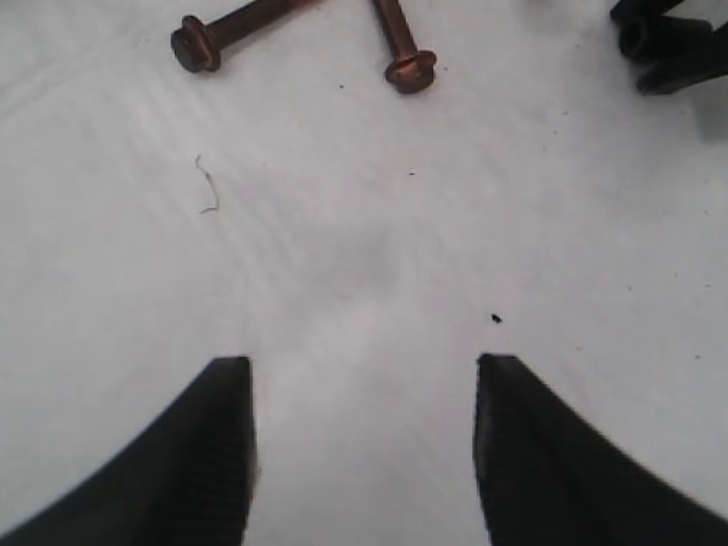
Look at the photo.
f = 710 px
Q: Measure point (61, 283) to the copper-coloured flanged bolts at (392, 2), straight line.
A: 6.1 inches.
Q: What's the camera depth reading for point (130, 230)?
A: 9.2 inches.
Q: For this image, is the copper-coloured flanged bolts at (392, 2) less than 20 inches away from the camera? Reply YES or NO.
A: YES.
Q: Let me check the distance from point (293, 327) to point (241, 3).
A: 4.7 inches.
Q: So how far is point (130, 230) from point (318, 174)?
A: 2.6 inches.
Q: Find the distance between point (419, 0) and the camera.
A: 10.8 inches.
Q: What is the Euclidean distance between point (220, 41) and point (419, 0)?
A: 3.3 inches.
